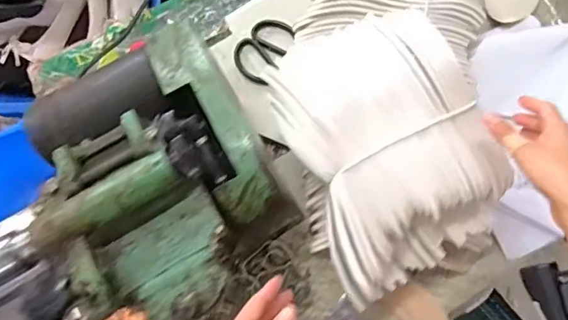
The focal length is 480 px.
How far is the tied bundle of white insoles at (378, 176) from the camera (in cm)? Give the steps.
Opposite edges: (348, 25), (445, 266)
True span ≈ 29.0 cm
Apparent span = √((445 − 348)² + (266 − 25)²) = 260 px
Depth = focal length × true span ÷ apparent span = 480 × 29.0 ÷ 260 = 53.5 cm
